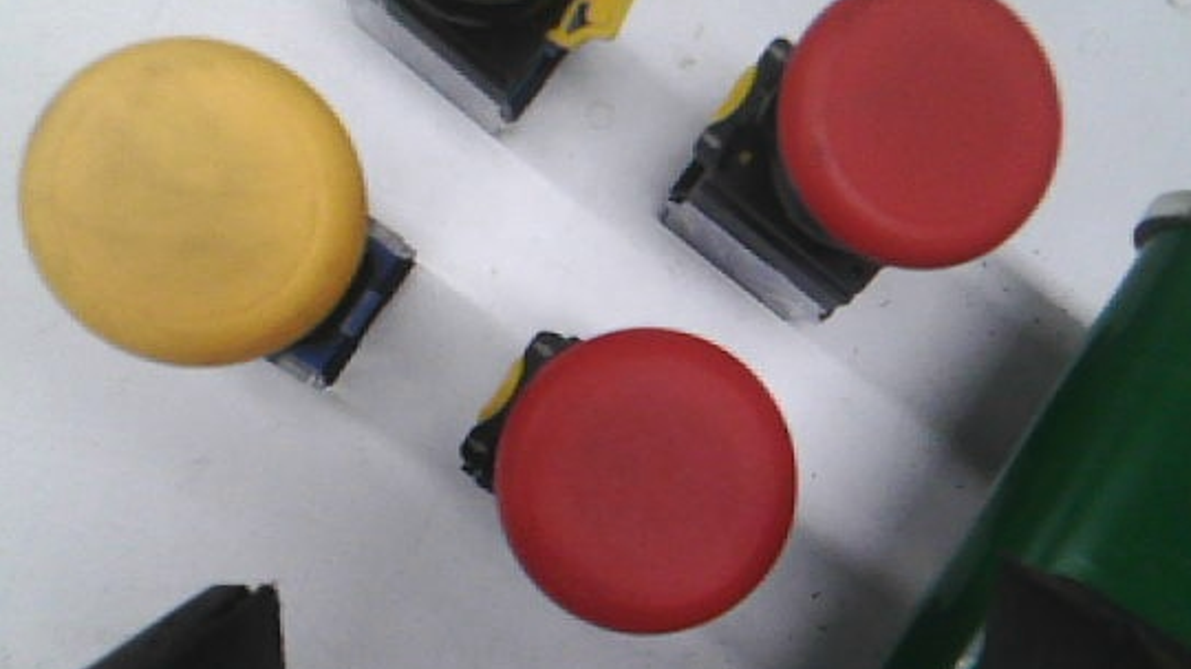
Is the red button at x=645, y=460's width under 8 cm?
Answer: Yes.
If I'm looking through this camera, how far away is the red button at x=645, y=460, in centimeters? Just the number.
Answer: 13.2
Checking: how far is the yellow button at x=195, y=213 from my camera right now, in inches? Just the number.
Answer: 4.9
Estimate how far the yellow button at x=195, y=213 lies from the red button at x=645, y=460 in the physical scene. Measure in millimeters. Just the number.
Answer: 59
